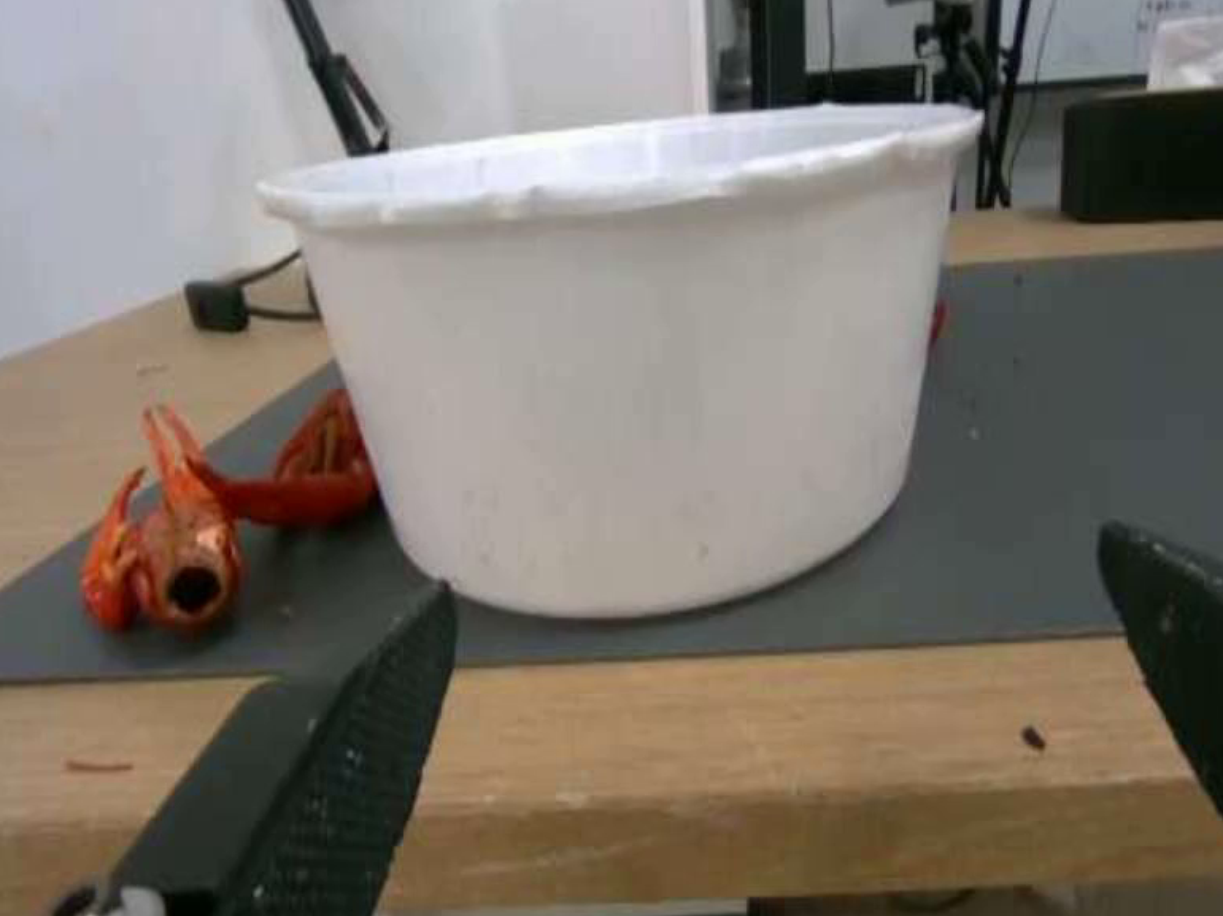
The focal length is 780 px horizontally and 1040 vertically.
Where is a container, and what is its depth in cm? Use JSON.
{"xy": [631, 346], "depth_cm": 17.4}
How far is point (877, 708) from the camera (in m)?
0.178
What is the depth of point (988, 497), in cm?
25.6
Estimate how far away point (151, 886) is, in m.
0.068
